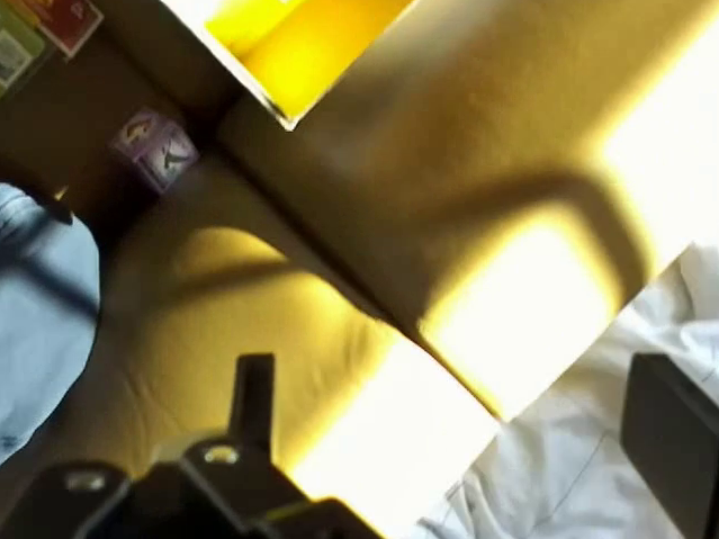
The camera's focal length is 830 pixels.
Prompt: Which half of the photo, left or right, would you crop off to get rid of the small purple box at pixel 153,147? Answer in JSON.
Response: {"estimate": "left"}

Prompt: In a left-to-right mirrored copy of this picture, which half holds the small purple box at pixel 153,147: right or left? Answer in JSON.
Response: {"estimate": "right"}

